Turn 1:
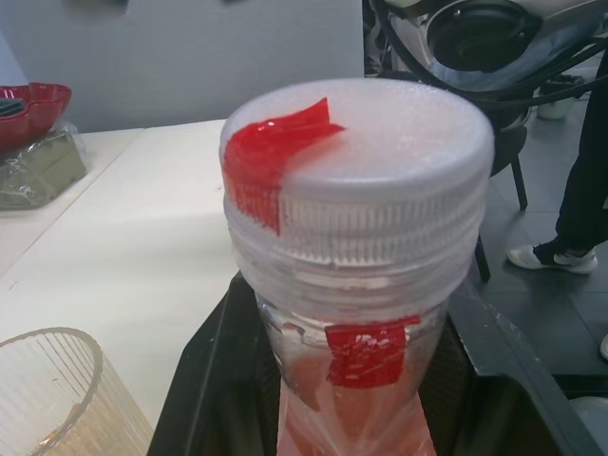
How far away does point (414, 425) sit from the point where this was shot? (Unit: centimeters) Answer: 7.1 cm
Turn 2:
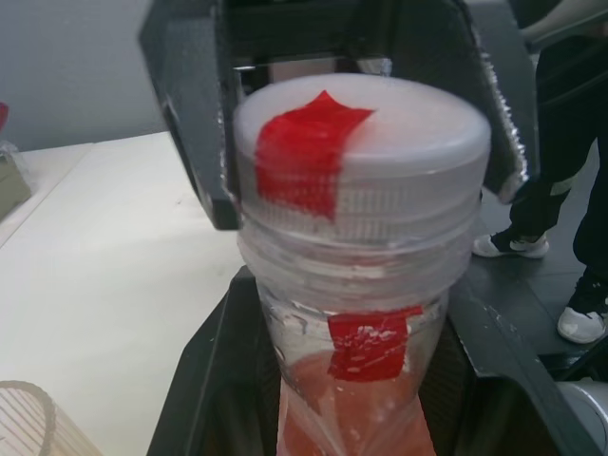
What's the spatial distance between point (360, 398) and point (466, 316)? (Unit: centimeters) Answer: 2.2 cm
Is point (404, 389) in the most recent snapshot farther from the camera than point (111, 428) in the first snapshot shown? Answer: no
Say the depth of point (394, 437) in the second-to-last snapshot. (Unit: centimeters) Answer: 7.1 cm
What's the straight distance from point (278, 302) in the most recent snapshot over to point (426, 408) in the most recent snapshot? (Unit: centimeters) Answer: 3.7 cm
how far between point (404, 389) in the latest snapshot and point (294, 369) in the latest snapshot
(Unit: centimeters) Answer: 1.9 cm
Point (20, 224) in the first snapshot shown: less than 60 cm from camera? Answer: yes
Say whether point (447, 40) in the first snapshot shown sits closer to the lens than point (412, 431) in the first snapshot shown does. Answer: no
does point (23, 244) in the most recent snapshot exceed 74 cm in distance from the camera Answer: no
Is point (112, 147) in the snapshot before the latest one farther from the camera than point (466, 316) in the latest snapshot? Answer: yes
